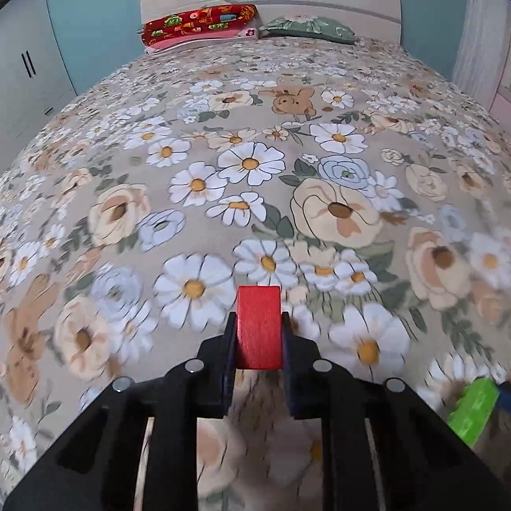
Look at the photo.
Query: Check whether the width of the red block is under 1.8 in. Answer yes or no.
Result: yes
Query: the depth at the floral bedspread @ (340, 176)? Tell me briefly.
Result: It's 9.5 in away.
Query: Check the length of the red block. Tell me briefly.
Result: About 1.5 in, I think.
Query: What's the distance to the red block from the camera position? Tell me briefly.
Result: It's about 3.9 in away.
